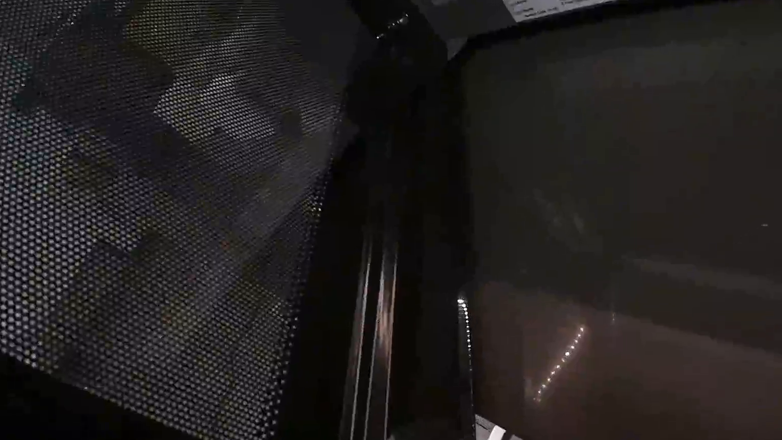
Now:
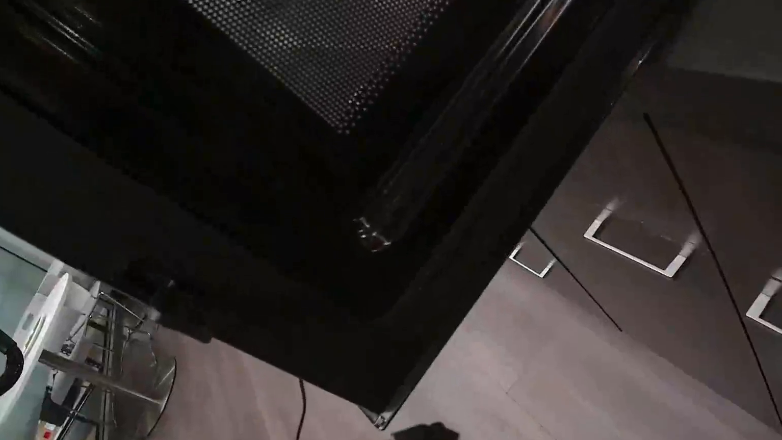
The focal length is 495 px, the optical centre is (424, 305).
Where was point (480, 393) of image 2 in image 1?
out of view
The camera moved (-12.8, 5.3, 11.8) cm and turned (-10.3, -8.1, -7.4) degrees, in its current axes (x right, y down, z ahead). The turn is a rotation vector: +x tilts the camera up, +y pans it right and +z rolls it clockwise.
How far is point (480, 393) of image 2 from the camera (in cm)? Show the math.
Match in image 1: out of view, so can't triangulate
Depth ≈ 129.8 cm
